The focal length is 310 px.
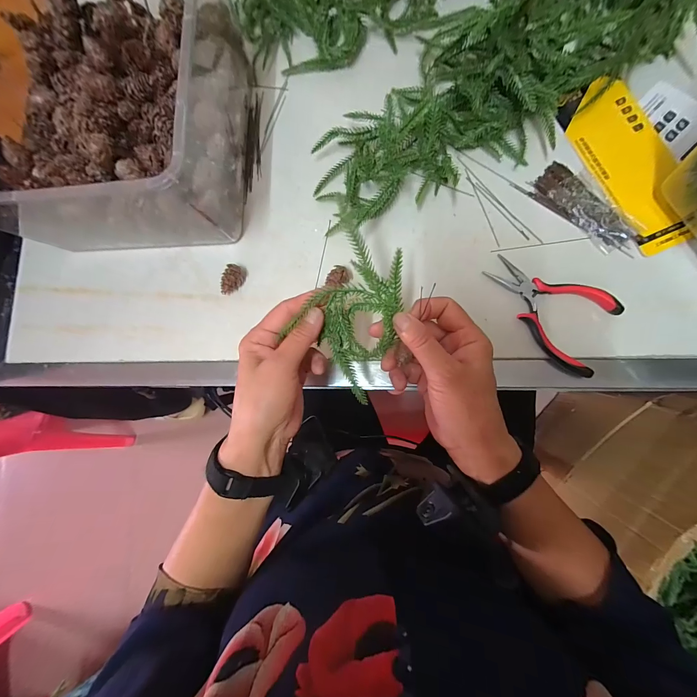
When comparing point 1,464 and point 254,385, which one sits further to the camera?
point 1,464

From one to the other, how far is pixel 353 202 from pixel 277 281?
126 mm

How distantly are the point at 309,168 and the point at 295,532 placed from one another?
412mm

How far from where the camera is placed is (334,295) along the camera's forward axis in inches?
10.14

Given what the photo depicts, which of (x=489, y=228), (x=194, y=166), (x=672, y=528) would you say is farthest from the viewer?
(x=672, y=528)

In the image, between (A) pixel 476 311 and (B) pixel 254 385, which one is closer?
(B) pixel 254 385

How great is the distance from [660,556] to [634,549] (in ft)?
0.12

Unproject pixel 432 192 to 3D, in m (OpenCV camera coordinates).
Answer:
(0.097, -0.179, 0.360)

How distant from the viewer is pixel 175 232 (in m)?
0.35

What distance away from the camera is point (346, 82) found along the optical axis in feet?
1.30

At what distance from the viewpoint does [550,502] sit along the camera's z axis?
0.805 feet

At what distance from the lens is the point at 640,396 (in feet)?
2.49

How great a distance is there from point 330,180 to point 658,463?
0.80m

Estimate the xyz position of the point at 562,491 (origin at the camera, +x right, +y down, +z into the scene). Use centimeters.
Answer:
(48.8, 32.5, 70.5)

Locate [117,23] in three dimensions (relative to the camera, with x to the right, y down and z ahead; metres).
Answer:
(-0.234, -0.330, 0.323)

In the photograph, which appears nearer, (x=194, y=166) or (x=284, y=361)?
(x=284, y=361)

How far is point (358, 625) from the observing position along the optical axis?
0.689 feet

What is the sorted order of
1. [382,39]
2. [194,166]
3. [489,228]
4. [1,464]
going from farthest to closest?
[1,464], [382,39], [489,228], [194,166]

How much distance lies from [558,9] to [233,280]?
478mm

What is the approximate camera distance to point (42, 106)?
0.37m

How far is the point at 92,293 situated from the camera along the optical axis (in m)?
0.40

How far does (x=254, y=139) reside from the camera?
0.40 metres

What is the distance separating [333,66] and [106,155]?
0.930 feet
